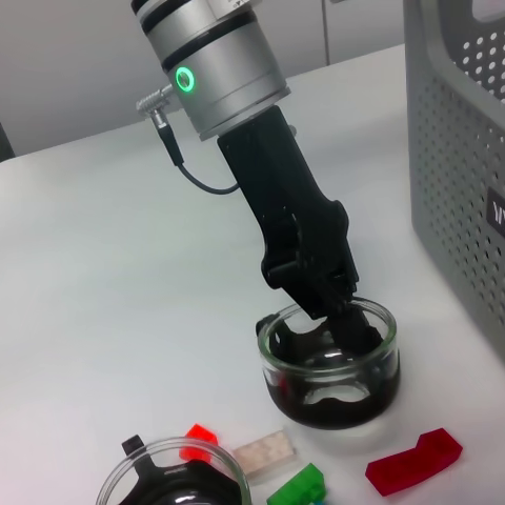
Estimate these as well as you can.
Measured from the camera's view, what's the offset of the grey-green storage bin located at column 458, row 158 from the red block located at column 402, row 470 in left/right, up/down and forward/back? Answer: right 1.5 inches, then up 6.4 inches, then forward 0.8 inches
Compared with the red block located at column 402, row 470, is the label further right or left in the photo? Answer: right
If someone slid the red block located at column 402, row 470 over to the label, would it travel up or down in the frame? Answer: up
